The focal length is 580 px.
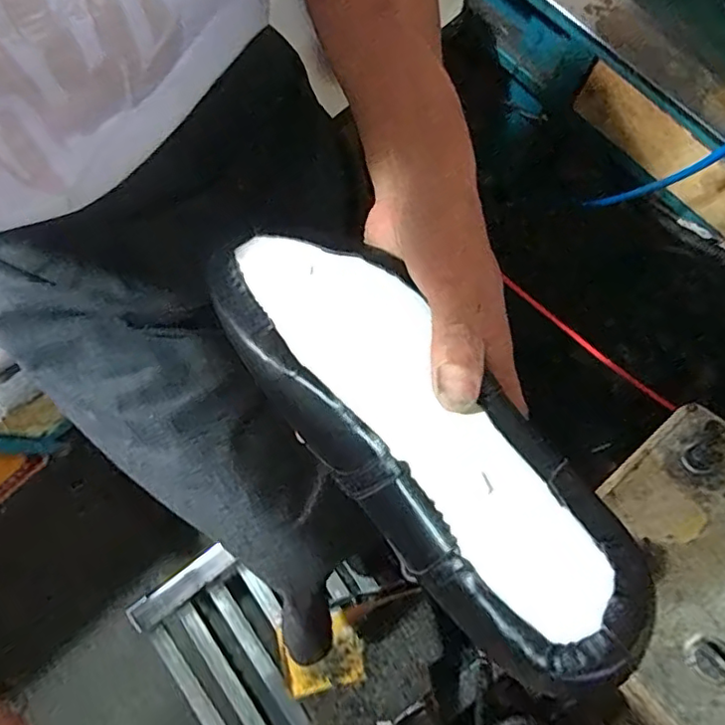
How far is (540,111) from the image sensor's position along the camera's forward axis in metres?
0.85

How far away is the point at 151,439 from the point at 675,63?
2.432 feet

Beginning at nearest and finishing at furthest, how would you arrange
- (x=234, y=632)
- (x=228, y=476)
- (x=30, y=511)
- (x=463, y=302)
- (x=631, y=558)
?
(x=631, y=558) < (x=463, y=302) < (x=228, y=476) < (x=234, y=632) < (x=30, y=511)

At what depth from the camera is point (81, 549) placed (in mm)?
1270

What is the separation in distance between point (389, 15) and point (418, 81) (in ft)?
0.15

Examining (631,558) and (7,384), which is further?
(7,384)

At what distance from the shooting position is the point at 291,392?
0.953ft

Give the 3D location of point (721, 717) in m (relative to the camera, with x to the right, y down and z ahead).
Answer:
(0.272, 0.264, 0.456)

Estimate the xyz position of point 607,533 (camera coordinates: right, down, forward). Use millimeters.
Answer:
(100, 69, 241)

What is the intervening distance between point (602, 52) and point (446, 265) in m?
0.60

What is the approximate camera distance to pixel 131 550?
4.335ft

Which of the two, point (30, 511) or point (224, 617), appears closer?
point (224, 617)

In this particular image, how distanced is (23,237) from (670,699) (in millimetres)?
637

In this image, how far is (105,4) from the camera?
0.841 ft

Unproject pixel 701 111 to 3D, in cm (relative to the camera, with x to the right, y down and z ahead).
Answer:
(41.6, -30.8, 66.0)

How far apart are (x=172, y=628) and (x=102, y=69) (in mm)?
946

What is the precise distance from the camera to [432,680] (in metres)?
0.86

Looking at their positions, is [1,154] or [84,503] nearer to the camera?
[1,154]

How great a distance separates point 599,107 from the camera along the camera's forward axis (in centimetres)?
75.8

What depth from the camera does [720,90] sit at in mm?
667

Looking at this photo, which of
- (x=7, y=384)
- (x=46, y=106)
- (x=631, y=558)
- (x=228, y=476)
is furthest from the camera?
(x=7, y=384)

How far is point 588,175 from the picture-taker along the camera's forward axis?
0.86 metres

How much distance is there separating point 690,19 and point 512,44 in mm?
239
